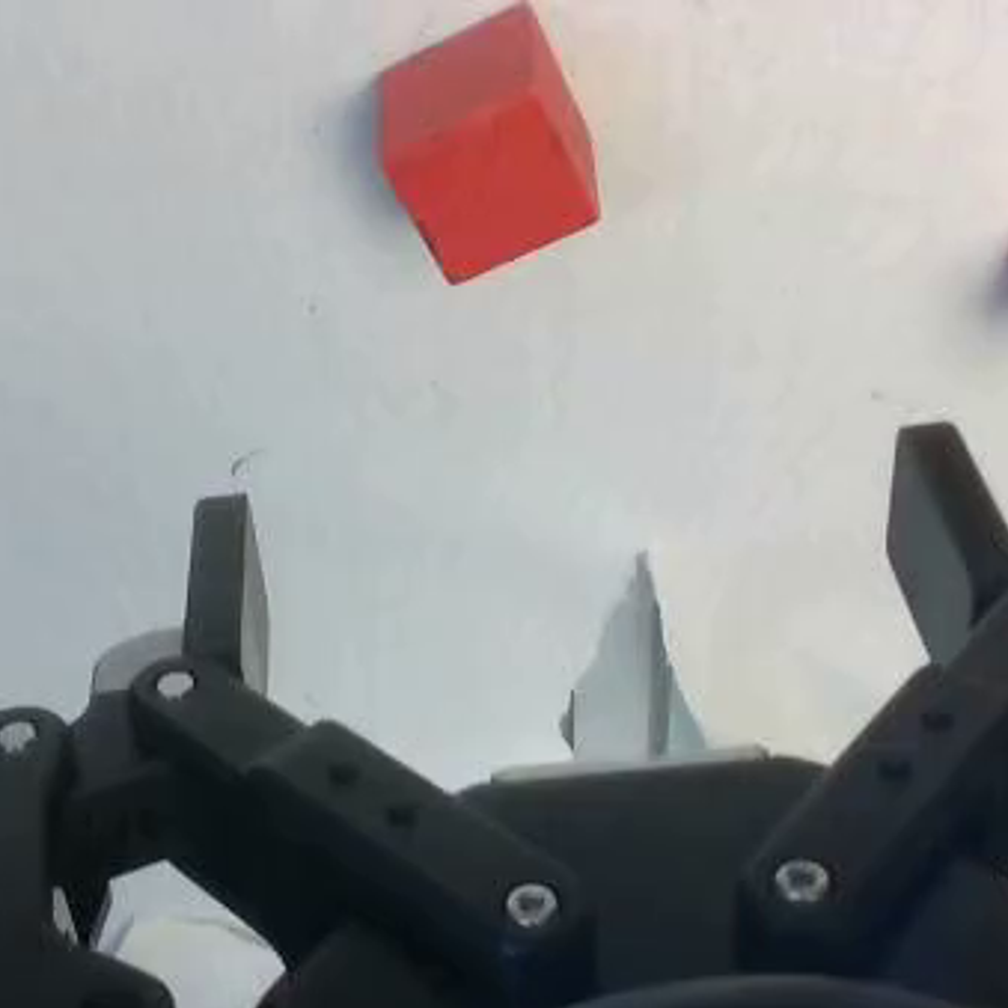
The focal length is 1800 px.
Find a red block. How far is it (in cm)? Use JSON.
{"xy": [483, 132], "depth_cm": 50.6}
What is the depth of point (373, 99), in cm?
55.4
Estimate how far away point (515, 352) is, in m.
0.621
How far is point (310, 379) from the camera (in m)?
0.632
